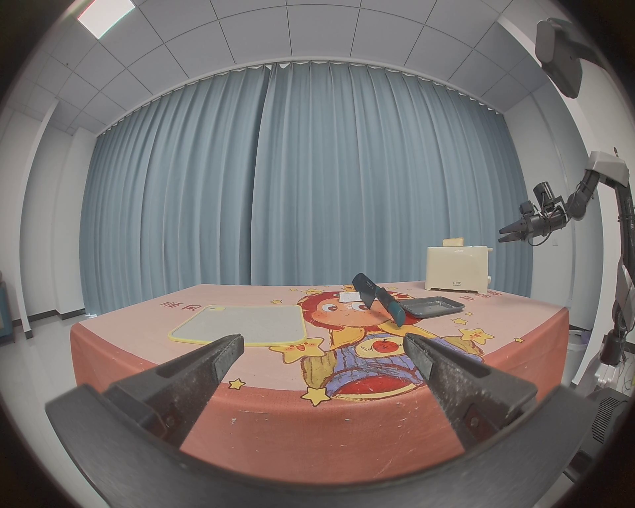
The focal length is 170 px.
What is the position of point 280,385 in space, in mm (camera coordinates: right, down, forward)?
(-40, 150, 161)

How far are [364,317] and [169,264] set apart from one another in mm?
1609

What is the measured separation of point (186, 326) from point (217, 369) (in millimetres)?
315

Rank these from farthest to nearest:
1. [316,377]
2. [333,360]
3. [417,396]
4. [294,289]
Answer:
[294,289], [333,360], [316,377], [417,396]

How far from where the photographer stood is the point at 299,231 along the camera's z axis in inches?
48.18

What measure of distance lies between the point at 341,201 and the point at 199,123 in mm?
1517

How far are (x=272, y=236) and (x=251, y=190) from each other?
0.392m

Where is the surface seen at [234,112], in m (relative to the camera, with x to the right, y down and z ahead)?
(-0.714, -1.223, 1.143)

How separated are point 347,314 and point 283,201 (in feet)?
3.252

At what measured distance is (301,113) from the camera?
46.41 inches

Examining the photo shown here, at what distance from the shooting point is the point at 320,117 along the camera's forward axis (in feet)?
3.886

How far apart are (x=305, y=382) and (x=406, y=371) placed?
0.126 m

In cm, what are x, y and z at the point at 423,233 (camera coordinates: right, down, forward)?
(85.0, -15.5, 121.8)

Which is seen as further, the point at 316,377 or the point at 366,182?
the point at 366,182

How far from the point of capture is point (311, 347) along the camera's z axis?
0.811ft

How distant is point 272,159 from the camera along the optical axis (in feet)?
3.913

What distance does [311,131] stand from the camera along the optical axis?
3.871 ft

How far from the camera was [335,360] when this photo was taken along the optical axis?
212 mm

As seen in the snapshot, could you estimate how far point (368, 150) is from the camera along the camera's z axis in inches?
47.42

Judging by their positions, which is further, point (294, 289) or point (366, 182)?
point (366, 182)

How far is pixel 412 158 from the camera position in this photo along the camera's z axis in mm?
1200

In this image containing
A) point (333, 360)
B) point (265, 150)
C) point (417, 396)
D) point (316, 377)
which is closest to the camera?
point (417, 396)

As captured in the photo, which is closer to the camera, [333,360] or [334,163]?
[333,360]
